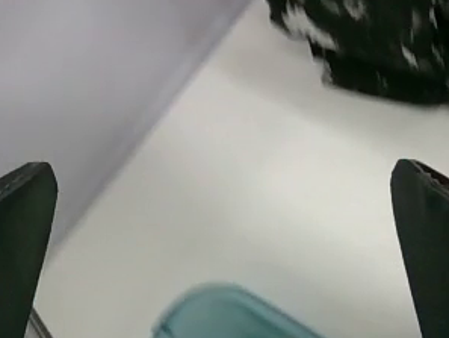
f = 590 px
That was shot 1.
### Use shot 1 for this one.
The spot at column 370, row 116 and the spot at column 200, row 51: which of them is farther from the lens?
spot at column 200, row 51

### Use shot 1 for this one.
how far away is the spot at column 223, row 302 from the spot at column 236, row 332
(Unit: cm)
3.5

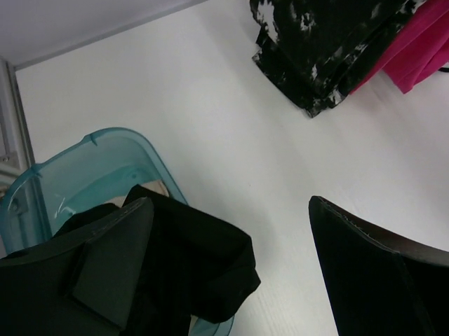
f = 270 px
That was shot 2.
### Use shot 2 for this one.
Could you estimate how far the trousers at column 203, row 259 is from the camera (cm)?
35.1

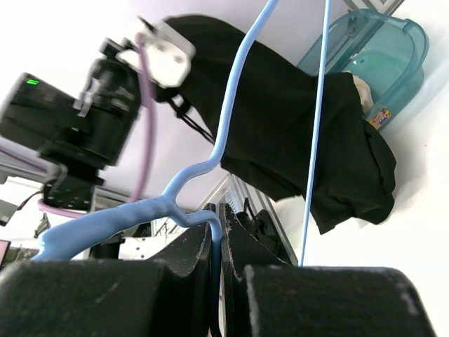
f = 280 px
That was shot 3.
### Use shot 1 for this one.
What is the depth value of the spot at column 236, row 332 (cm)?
60.5

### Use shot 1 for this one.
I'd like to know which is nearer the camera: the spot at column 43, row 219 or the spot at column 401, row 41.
spot at column 43, row 219

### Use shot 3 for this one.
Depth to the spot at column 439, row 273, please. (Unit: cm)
36.0

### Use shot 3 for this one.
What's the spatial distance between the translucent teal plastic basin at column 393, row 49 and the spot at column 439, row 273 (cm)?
39.6

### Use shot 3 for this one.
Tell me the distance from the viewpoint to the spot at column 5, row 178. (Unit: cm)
66.0

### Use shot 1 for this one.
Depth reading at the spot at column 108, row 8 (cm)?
73.5

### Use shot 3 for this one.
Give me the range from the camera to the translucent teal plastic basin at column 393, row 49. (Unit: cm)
51.2

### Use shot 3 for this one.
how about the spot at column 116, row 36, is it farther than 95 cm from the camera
no

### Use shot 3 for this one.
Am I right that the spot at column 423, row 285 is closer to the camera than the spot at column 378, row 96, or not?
yes

